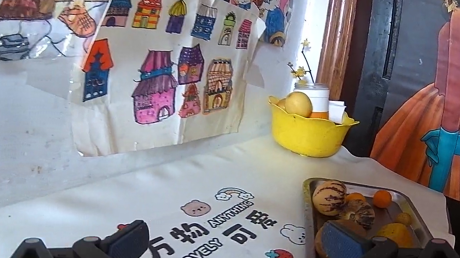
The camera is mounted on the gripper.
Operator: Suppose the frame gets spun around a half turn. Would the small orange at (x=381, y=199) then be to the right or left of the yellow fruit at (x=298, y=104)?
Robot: left
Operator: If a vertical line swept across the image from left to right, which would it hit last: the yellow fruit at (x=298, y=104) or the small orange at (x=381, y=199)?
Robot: the small orange
